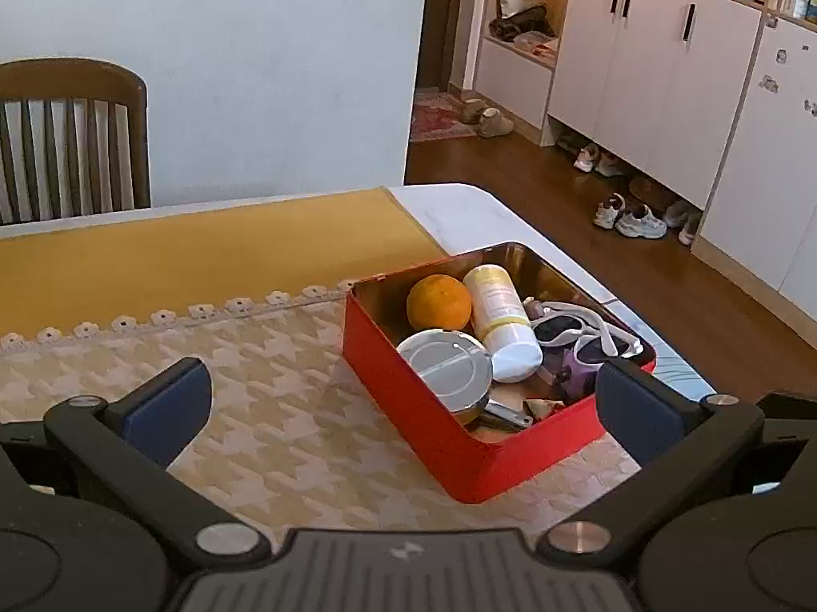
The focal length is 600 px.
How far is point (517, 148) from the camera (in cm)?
284.9
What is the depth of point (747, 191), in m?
1.873
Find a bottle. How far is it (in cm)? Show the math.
Position in the image: (501, 323)
Endpoints: (474, 333), (526, 312)
Size in the image = √((526 − 474)² + (333 − 312)²) = 56 px
Actual size ≈ 4.5 cm
Depth = focal length × actual size ÷ size in the image = 600 × 4.5 ÷ 56 = 48.2 cm
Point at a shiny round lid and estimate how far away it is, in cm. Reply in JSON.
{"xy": [452, 363], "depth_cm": 42.1}
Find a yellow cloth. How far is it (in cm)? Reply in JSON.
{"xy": [26, 284], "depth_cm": 48.9}
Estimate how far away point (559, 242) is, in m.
2.140
